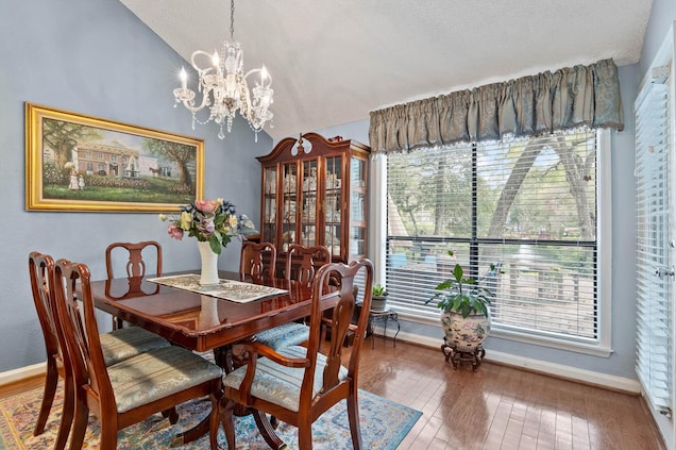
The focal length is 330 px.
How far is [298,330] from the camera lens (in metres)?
2.21

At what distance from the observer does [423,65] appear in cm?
281

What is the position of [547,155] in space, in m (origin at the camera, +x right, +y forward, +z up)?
(1.69, 2.68, 0.56)

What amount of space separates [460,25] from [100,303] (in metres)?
2.93

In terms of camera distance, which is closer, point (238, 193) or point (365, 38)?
point (365, 38)

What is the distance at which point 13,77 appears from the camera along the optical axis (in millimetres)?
2492

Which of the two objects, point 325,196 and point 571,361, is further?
point 325,196

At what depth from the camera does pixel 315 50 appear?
300 centimetres

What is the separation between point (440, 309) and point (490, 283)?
19.4 inches

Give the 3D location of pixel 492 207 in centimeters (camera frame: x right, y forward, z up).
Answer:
(137, 295, 15)

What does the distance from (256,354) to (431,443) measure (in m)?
1.14

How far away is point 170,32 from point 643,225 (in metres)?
4.21

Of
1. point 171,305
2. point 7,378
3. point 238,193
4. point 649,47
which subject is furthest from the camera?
point 238,193

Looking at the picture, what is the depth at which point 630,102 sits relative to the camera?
2.34m

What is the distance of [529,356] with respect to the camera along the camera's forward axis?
273 cm

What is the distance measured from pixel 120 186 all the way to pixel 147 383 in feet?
7.49

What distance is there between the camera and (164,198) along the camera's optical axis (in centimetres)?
340

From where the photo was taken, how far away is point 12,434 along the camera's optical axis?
1.84 meters

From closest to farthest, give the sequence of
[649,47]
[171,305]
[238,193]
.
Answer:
[171,305] < [649,47] < [238,193]

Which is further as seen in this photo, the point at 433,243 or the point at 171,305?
the point at 433,243

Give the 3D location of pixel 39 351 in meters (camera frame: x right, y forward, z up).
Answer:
(-2.39, 2.66, -1.01)

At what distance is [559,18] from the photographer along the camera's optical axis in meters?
2.20

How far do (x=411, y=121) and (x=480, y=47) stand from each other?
2.67 ft
